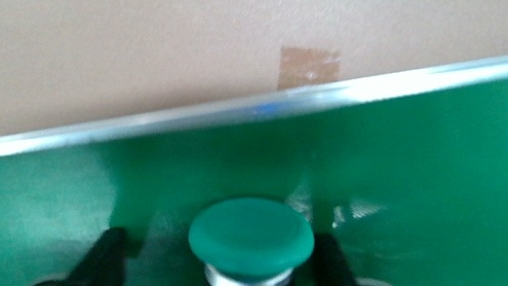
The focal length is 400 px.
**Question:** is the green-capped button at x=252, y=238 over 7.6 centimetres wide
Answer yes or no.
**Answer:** No.

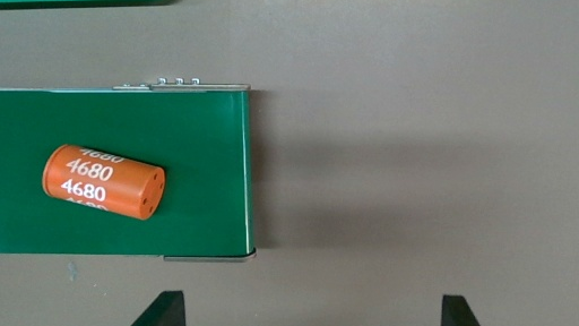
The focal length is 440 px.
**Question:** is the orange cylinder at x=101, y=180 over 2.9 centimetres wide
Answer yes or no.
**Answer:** Yes.

